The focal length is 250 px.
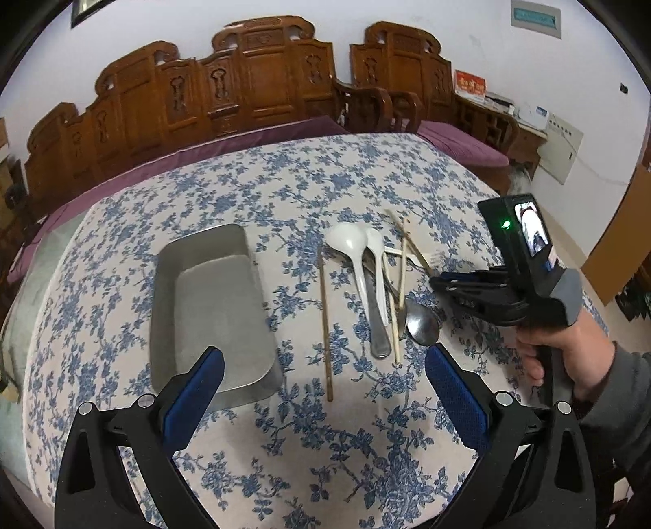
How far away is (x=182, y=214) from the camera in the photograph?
1.370 feet

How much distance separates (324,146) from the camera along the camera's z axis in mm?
602

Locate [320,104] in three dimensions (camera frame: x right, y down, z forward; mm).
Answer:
(-23, -904, 1091)

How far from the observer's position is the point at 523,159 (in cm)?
112.2

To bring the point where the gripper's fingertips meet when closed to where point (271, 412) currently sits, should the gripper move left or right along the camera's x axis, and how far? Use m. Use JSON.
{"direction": "left", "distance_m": 0.051}

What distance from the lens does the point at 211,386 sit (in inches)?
3.85

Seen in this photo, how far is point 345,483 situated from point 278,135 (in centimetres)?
117.6

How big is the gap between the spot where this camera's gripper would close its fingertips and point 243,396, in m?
0.117

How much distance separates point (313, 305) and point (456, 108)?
5.461 feet

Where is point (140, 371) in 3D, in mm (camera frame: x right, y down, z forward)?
(-221, 113, 225)

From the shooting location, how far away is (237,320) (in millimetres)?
273

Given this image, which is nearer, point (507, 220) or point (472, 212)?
point (507, 220)

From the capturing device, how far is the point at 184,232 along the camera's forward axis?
0.382 meters

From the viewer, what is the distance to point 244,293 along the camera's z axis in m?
0.299

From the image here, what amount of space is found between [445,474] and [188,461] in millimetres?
248

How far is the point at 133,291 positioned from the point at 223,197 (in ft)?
0.811

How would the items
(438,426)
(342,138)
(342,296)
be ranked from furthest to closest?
(342,138), (342,296), (438,426)

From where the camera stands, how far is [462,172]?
0.533 metres

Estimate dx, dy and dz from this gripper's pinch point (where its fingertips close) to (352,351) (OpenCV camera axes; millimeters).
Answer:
(29, 43, 122)

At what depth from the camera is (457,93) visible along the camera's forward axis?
1.154 metres

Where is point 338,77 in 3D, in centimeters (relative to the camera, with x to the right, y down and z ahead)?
(7.3, -111.4, 107.5)

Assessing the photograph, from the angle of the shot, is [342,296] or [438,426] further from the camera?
[342,296]

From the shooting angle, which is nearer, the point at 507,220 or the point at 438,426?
the point at 507,220

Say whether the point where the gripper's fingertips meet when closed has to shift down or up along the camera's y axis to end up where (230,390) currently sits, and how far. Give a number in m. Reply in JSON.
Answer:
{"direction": "down", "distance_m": 0.055}

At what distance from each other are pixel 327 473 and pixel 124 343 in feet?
0.960

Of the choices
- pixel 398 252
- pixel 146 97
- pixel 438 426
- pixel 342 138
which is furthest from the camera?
pixel 146 97

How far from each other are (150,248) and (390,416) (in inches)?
17.29
